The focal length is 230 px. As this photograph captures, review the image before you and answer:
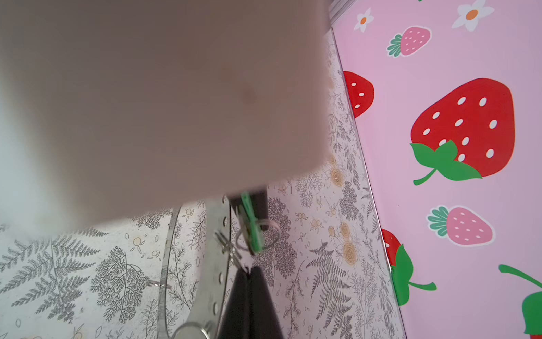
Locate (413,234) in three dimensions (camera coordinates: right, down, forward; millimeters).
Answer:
(309, 129, 549)

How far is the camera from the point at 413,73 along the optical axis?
568 millimetres

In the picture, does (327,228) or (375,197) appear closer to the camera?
(327,228)

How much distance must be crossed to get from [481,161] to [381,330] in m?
0.35

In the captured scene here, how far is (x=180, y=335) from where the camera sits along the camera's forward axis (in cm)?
28.4

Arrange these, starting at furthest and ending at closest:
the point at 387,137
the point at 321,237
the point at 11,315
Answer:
the point at 387,137 > the point at 321,237 > the point at 11,315

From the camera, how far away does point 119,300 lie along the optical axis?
0.847ft

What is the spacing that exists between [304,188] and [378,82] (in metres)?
0.38

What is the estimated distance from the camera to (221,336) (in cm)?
6.5

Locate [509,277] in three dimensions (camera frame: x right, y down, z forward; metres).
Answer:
(0.391, 0.163, 0.434)

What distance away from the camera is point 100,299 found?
0.815 feet

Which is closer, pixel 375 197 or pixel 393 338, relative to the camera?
pixel 393 338

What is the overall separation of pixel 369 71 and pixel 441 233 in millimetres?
413

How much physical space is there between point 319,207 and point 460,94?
1.182 ft

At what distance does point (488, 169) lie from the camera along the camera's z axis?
460 millimetres

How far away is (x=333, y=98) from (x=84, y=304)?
625 millimetres

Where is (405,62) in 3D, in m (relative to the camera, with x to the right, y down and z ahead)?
(0.329, -0.250, 0.583)

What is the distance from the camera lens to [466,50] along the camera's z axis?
49.2 centimetres

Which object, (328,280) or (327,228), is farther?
(327,228)

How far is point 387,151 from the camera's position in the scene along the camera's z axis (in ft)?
1.99

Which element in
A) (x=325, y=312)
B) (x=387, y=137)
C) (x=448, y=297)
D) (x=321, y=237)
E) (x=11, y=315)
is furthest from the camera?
(x=387, y=137)

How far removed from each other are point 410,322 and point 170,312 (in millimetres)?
507

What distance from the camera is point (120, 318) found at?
0.839 feet
